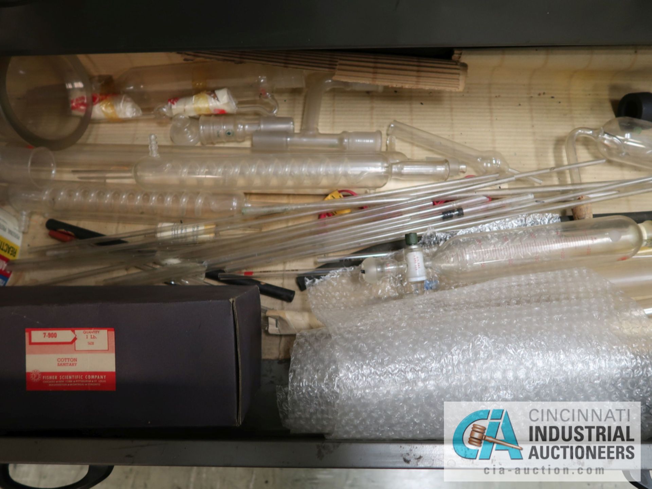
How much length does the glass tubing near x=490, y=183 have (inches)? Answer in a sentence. It's about 24.4 in long.
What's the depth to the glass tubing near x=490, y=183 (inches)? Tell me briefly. About 25.9 in from the camera.
